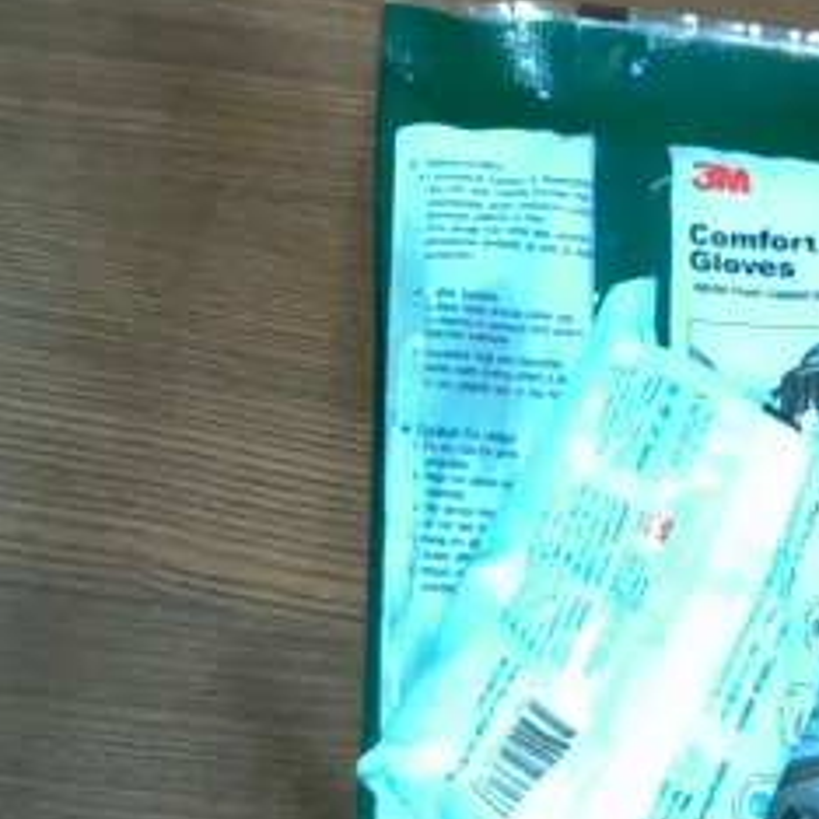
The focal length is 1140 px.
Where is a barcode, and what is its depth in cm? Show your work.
Position in the image: (533, 740)
Endpoints: (494, 809), (552, 713)
Apparent size = √((552 - 494)² + (809 - 713)²) = 112 px
Actual size ≈ 2.1 cm
Depth = focal length · actual size / apparent size = 1140 · 2.1 / 112 = 21.4 cm
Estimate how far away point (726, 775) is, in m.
0.221
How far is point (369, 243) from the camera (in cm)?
29.3
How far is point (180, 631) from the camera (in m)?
0.257
